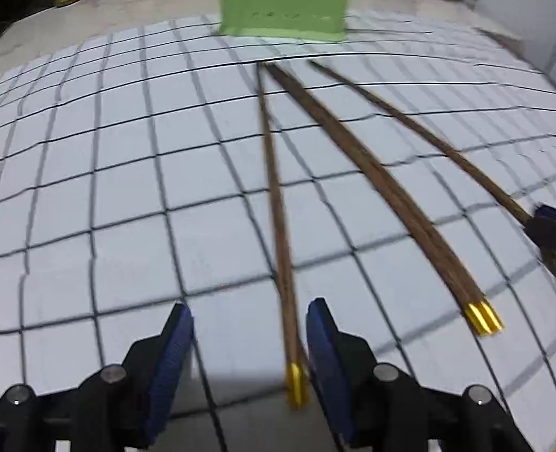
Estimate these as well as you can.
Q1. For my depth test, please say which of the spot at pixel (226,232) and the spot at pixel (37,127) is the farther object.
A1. the spot at pixel (37,127)

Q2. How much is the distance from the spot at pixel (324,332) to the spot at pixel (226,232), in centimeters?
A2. 7.3 cm

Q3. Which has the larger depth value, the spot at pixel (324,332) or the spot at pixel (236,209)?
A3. the spot at pixel (236,209)

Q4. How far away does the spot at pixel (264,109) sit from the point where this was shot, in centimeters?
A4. 21.7 cm

